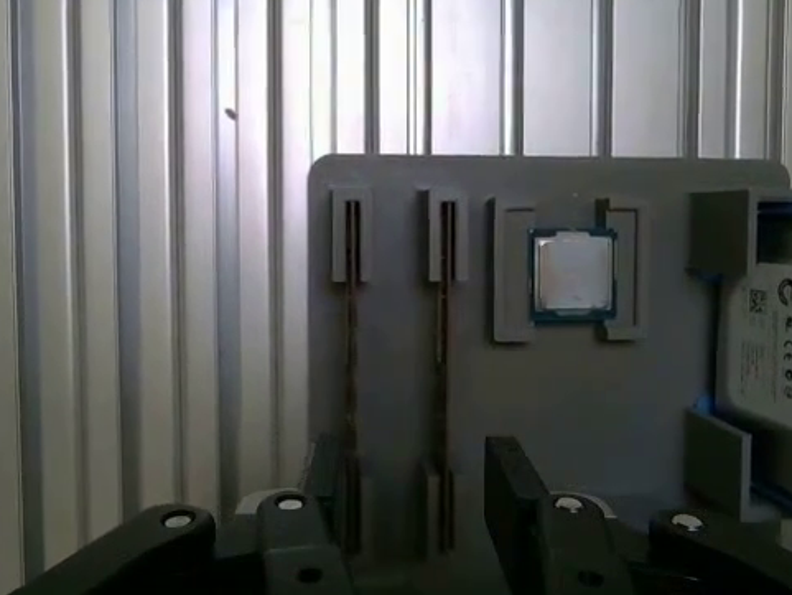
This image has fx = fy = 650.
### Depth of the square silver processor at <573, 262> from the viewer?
Roughly 259 mm from the viewpoint.

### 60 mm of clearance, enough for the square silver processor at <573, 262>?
Yes.

